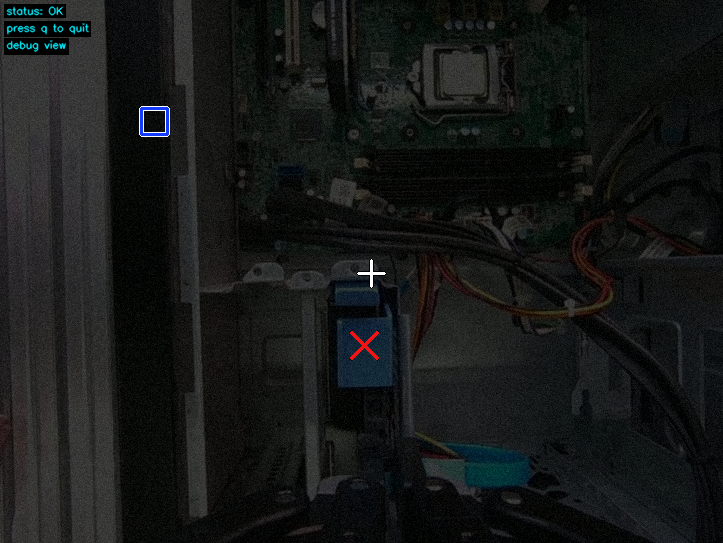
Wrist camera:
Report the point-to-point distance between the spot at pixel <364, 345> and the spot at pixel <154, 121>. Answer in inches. 4.2 inches
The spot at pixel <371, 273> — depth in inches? 6.6 inches
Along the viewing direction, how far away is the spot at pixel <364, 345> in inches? 6.6 inches
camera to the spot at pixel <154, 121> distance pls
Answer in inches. 5.8 inches
